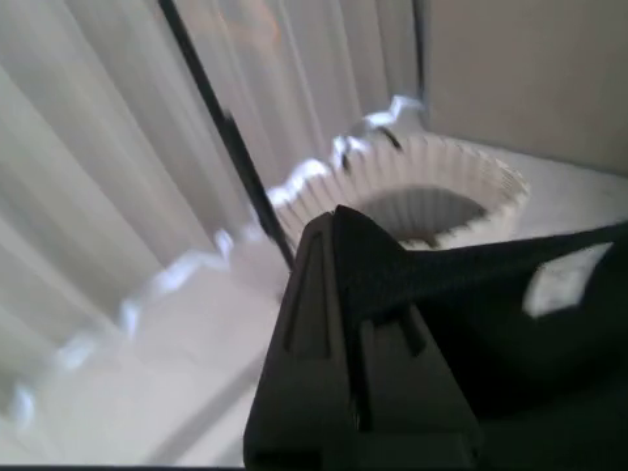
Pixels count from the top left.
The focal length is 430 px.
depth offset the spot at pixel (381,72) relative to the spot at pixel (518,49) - 0.29 meters
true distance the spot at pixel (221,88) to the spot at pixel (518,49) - 0.98 meters
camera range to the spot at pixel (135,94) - 1.13 meters
